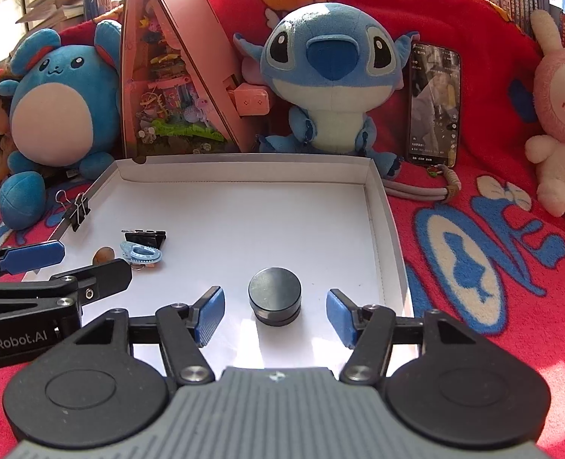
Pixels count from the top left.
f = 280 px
the black round puck at (x=274, y=296) range from camera: 16.9 centimeters
foreground pick, the black binder clip at (x=146, y=236) vs the shallow white box lid at (x=243, y=166): the black binder clip
shallower of the spot at pixel (x=514, y=257) and the phone at (x=434, y=104): the spot at pixel (x=514, y=257)
depth at the grey lanyard at (x=421, y=190): 26.3 centimeters
depth of the spot at pixel (x=475, y=224): 24.4 centimeters
the spot at pixel (x=395, y=141) distance to camera: 33.3 centimeters
more remote of the spot at pixel (x=477, y=95) and the spot at pixel (x=358, y=87): the spot at pixel (x=477, y=95)
camera distance the spot at pixel (x=387, y=169) minus the Stitch plush at (x=331, y=78): 5.1 centimeters
